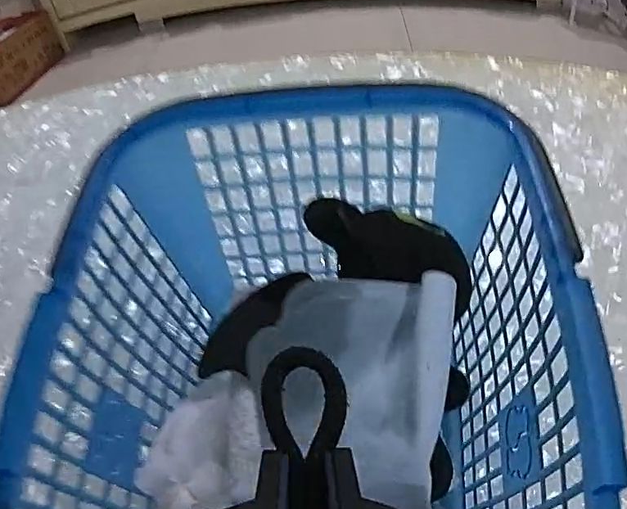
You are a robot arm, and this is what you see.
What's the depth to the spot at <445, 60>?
Approximately 45.8 centimetres
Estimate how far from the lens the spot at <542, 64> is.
Approximately 45.0 centimetres
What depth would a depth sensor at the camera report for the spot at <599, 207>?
Approximately 32.8 centimetres
